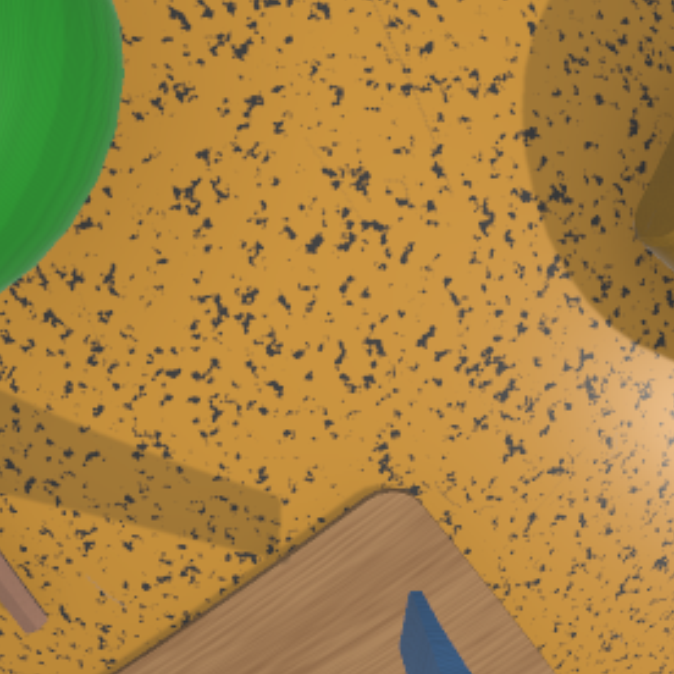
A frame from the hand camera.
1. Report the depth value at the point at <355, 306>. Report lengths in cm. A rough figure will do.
11 cm
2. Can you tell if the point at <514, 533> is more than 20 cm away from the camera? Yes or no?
no
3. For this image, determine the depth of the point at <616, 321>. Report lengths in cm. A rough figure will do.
12 cm
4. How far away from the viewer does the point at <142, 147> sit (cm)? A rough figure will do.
10 cm
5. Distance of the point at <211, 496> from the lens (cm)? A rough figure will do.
12 cm
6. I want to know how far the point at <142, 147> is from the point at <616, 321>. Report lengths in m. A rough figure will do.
0.10 m
